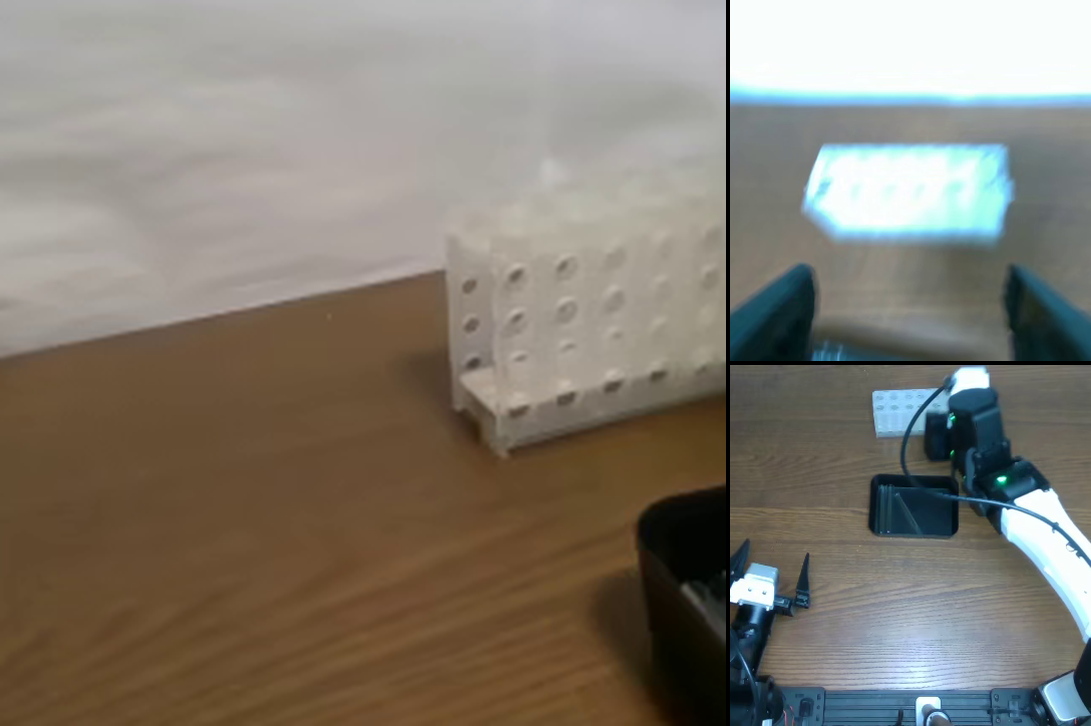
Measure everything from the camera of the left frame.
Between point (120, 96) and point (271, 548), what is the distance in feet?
0.91

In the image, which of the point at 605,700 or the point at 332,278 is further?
the point at 332,278

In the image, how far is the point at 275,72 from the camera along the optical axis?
59.7cm

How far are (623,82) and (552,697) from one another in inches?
16.35

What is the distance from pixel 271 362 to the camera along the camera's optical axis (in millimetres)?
582

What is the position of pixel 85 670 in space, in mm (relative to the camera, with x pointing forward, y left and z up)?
(376, 99, -109)

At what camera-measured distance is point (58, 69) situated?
1.856 feet

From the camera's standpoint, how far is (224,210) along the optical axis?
0.62 m

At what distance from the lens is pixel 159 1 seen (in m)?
0.57

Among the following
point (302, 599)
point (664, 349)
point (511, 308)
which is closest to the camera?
point (302, 599)

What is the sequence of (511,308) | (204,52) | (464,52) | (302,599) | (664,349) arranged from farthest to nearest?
1. (464,52)
2. (204,52)
3. (664,349)
4. (511,308)
5. (302,599)

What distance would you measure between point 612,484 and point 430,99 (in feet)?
0.88

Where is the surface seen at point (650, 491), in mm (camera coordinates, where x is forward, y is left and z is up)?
(450, -114, -52)

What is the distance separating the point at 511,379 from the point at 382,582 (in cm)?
11.4

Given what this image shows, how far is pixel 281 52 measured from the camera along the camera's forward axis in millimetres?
594

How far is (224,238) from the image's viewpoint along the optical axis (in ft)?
2.06

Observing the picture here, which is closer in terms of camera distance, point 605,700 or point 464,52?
point 605,700

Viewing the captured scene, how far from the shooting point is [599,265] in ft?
1.53

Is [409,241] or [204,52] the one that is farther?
[409,241]

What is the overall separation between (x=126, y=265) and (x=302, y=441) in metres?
0.18

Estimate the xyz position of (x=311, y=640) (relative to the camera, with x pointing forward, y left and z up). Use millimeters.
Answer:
(382, 18, -98)

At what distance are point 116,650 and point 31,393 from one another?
0.742ft

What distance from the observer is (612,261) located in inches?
18.42
